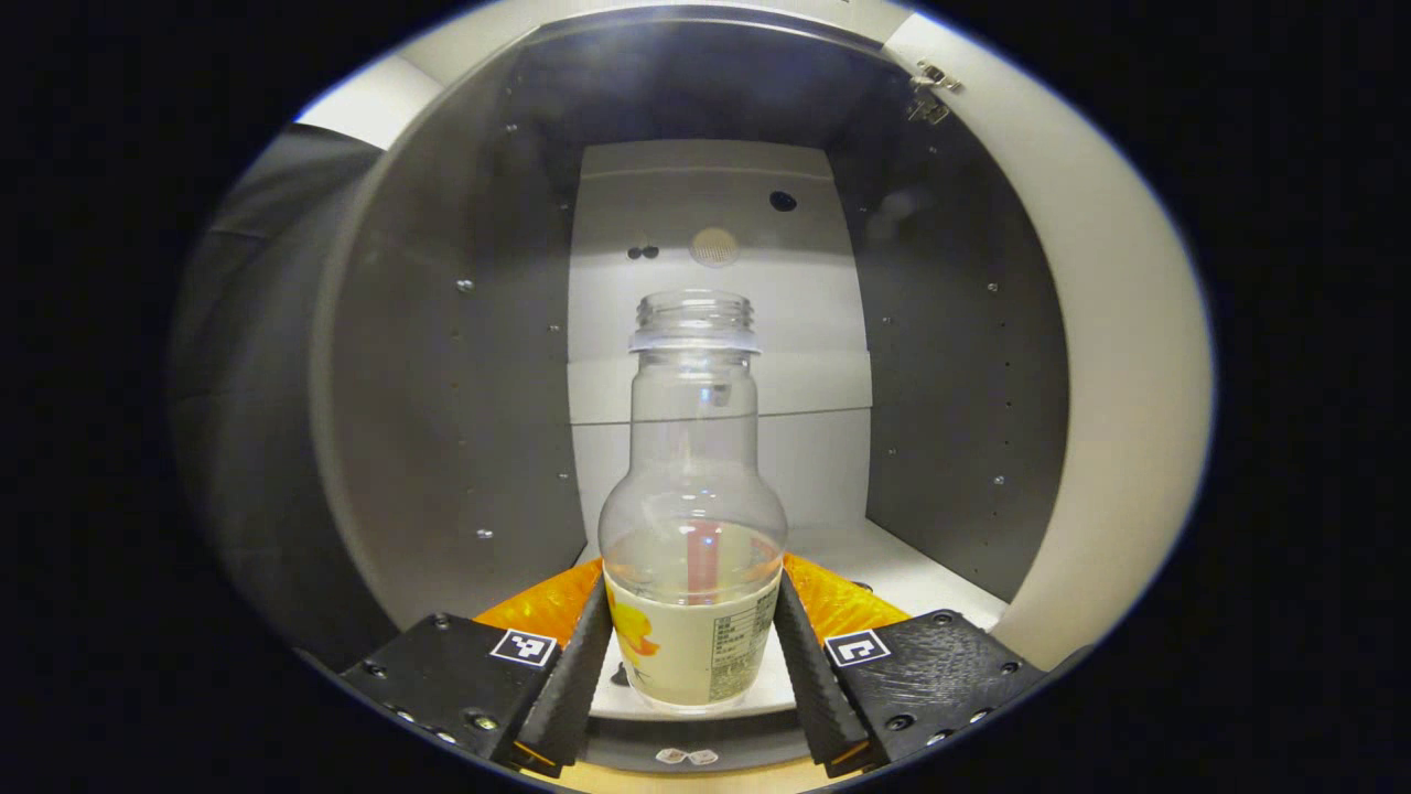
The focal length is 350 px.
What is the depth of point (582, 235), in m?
0.35
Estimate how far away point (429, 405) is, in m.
0.14
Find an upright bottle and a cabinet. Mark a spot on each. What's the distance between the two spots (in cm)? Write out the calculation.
Upright bottle: at (692, 518), depth ≈ 9.2 cm
Cabinet: at (441, 364), depth ≈ 14.7 cm
Difference in the image plane ≈ 14.6 cm
Depth difference = 14.7 − 9.2 = 5.5 cm
Distance = √(difference in the image plane² + depth difference²) = √(14.6² + 5.5²) = 15.6 cm
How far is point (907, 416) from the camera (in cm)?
29.0
